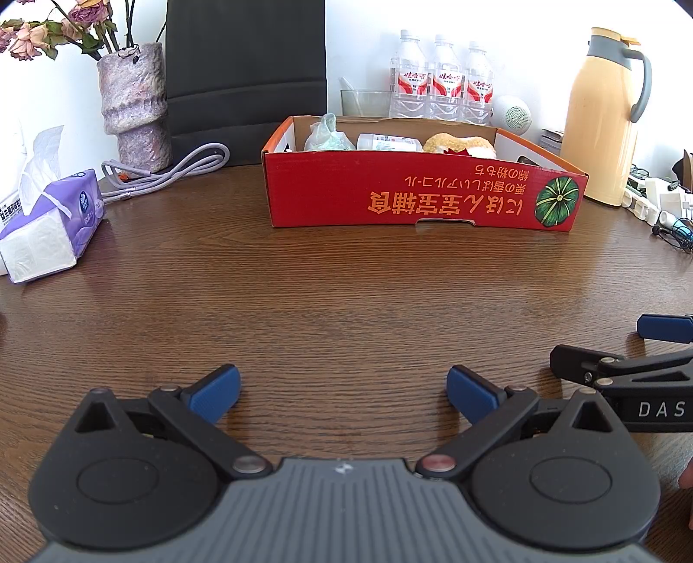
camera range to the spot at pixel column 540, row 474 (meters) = 0.048
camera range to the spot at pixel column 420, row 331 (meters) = 0.184
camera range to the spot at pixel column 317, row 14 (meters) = 0.326
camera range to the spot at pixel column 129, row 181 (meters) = 0.449
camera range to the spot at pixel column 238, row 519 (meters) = 0.042
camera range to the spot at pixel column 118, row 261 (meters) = 0.247
